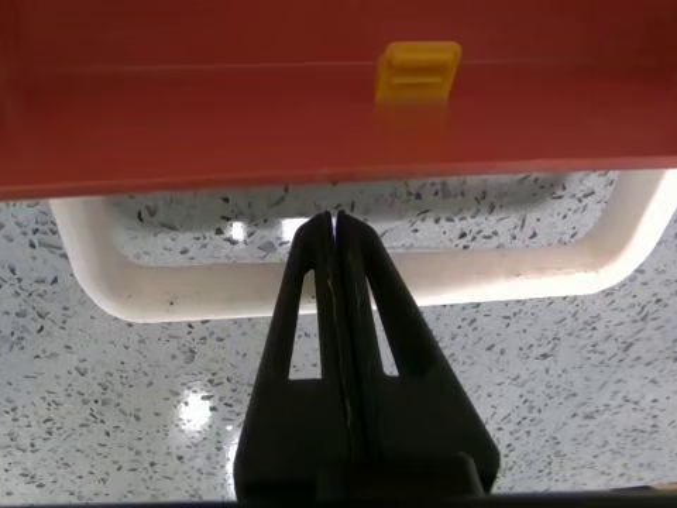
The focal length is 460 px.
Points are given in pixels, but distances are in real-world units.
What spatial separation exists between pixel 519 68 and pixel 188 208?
100 millimetres

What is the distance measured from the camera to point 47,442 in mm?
171

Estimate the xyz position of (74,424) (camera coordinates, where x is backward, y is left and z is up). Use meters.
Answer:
(-0.169, 0.104, -0.067)

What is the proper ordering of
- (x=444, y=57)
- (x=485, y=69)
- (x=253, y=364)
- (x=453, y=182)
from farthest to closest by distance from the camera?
(x=253, y=364) > (x=453, y=182) > (x=485, y=69) > (x=444, y=57)

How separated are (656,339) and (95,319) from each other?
226 mm

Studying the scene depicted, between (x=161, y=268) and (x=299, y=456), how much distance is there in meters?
0.09

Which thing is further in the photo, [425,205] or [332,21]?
[425,205]

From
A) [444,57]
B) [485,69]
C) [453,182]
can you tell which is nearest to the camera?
[444,57]

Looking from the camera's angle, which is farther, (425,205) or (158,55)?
(425,205)

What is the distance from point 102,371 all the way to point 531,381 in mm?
176

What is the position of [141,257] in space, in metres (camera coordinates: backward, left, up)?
(-0.138, 0.062, -0.001)

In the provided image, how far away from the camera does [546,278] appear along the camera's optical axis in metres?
0.14

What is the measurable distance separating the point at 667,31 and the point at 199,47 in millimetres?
123

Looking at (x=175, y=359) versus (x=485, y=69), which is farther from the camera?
(x=175, y=359)

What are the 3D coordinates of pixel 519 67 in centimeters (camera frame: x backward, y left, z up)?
(-12.6, -4.8, 5.0)

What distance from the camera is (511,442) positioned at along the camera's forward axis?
22.9 centimetres

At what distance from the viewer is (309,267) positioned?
0.11 meters

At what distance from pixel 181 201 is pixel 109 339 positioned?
0.196ft

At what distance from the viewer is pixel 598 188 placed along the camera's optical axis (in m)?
0.16

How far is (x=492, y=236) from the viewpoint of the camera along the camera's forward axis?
16.1cm

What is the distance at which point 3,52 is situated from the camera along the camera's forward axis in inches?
3.87

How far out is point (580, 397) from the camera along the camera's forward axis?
0.22 m

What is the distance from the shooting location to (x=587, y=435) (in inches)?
9.34
